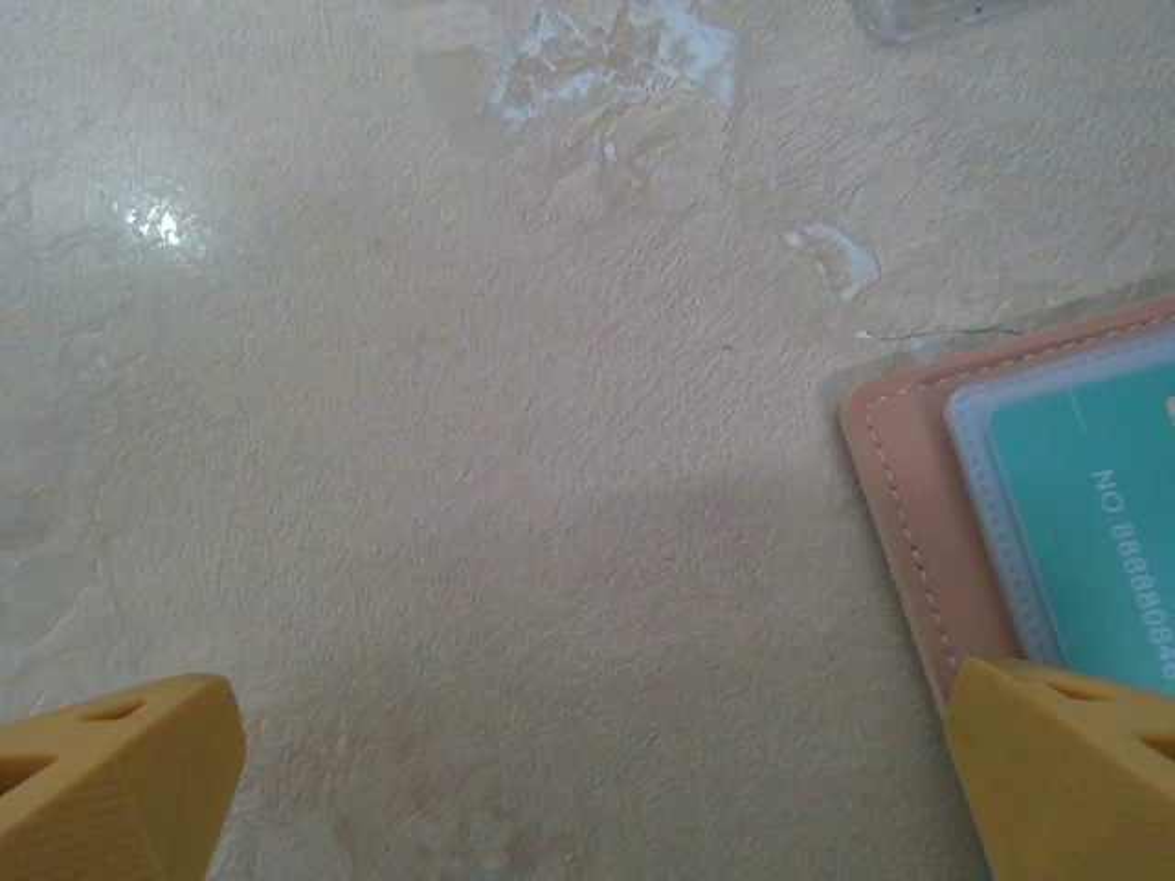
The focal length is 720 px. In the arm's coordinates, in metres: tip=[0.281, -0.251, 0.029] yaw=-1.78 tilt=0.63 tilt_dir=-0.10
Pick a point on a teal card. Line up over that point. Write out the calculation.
Teal card: pixel (1087, 448)
Spot straight below the gripper: (593, 680)
Error right in the picture ≈ 0.068 m
Error up in the picture ≈ 0.033 m
Picture right, in the arm's axes = (cos(yaw), sin(yaw)) = (cos(-1.78), sin(-1.78)) = (-0.208, -0.978)
Picture up, in the arm's axes = (-sin(yaw), cos(yaw)) = (0.978, -0.208)
Move = error right × picture right + error up × picture up = 0.068 × (-0.208, -0.978) + 0.033 × (0.978, -0.208) = (0.018, -0.073) m
Target = tip + move = (0.281, -0.251) + (0.018, -0.073) = (0.299, -0.324) m
Distance to move = √(0.018² + (-0.073)²) = 0.075 m
Lined up before moving (within 0.02 m)? 0.075 ≥ 0.02, so no
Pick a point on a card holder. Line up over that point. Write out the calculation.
Card holder: pixel (895, 417)
Spot straight below the gripper: (593, 680)
Error right in the picture ≈ 0.046 m
Error up in the picture ≈ 0.039 m
Picture right, in the arm's axes = (cos(yaw), sin(yaw)) = (cos(-1.78), sin(-1.78)) = (-0.208, -0.978)
Picture up, in the arm's axes = (-sin(yaw), cos(yaw)) = (0.978, -0.208)
Move = error right × picture right + error up × picture up = 0.046 × (-0.208, -0.978) + 0.039 × (0.978, -0.208) = (0.029, -0.053) m
Target = tip + move = (0.281, -0.251) + (0.029, -0.053) = (0.310, -0.304) m
Distance to move = √(0.029² + (-0.053)²) = 0.060 m
Lined up before moving (within 0.02 m)? 0.060 ≥ 0.02, so no
